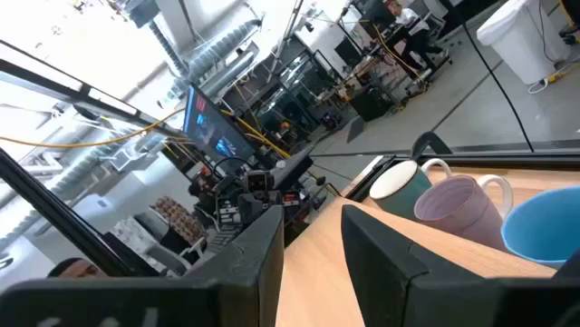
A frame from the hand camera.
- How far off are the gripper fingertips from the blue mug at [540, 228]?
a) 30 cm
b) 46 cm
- a
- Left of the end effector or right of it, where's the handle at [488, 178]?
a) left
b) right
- b
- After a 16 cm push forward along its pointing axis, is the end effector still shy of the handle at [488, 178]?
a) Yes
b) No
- a
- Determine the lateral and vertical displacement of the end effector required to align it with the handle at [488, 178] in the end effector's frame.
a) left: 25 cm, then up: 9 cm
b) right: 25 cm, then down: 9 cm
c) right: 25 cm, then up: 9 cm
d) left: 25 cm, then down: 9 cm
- b
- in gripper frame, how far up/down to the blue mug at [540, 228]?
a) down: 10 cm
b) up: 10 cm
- a
